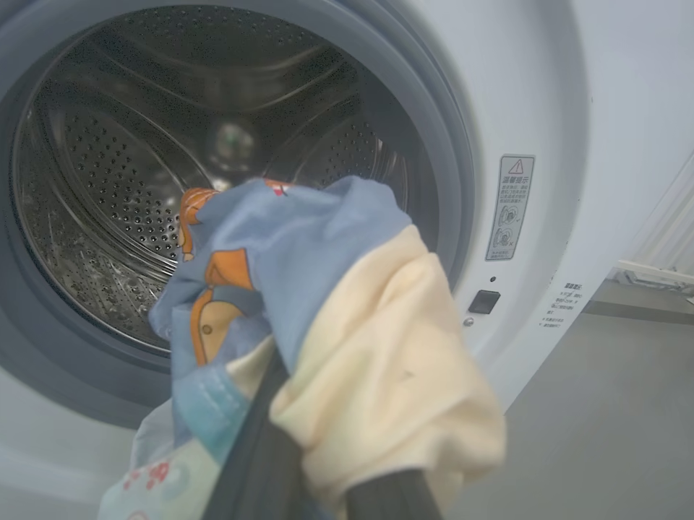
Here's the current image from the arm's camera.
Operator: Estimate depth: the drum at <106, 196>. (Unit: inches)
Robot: 19.5
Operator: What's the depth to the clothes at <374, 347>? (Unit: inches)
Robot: 2.7
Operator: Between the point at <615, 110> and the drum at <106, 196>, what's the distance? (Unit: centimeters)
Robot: 59.2
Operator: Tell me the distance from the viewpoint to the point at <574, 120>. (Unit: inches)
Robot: 8.6
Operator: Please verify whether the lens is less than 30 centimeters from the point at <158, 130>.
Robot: No
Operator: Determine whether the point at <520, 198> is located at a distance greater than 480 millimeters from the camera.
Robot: No
